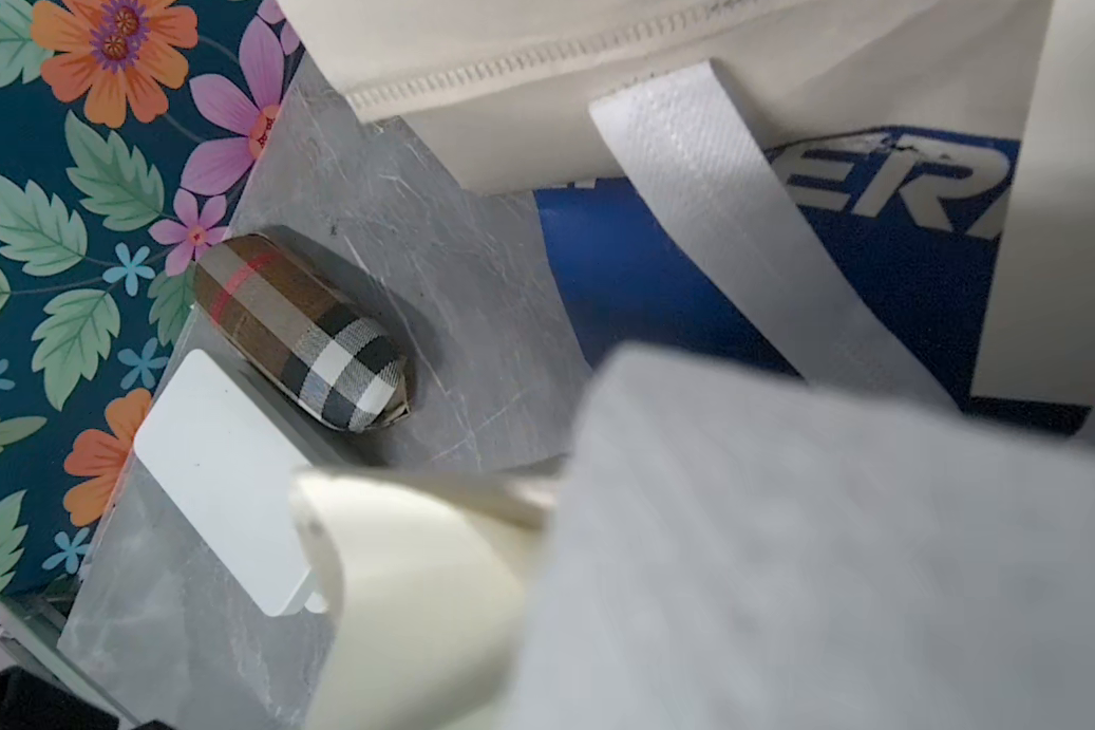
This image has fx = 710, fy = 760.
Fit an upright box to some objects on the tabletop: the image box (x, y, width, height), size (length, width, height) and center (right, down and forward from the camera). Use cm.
plaid pouch: [193, 235, 217, 198], [15.7, 5.6, 4.0], [-13.6, -1.7, 41.7] cm

